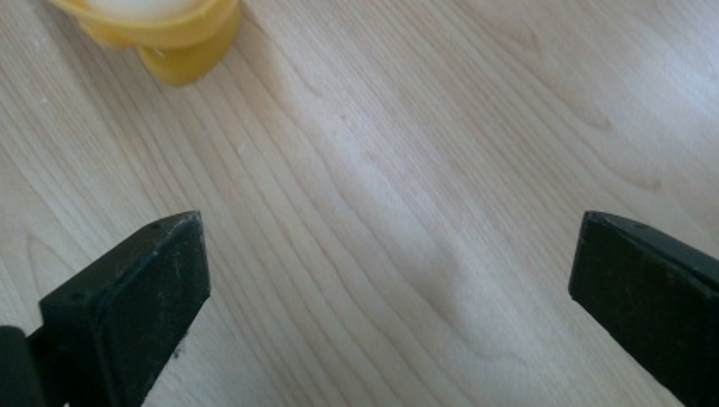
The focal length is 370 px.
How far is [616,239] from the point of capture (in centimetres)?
7.6

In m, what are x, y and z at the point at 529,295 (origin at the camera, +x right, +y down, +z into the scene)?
(0.068, 0.037, 0.147)

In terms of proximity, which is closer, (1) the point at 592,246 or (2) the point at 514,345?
(1) the point at 592,246

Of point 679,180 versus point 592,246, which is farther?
point 679,180

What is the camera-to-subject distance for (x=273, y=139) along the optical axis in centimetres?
15.6

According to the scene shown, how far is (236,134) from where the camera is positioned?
0.156 meters

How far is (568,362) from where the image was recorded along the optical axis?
143 millimetres

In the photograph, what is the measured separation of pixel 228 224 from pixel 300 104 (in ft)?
0.195

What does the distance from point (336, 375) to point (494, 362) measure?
0.061 meters

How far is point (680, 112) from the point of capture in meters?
0.163

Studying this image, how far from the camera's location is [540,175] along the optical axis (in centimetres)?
15.6

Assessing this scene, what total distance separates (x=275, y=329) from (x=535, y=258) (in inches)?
4.23

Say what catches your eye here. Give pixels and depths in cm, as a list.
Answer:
- bowl (161, 29): 11.0 cm

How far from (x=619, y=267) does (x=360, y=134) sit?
0.348 feet

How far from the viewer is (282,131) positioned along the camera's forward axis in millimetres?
157

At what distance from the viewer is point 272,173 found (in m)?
0.153

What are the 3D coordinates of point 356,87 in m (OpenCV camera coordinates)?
(-0.001, -0.051, 0.161)
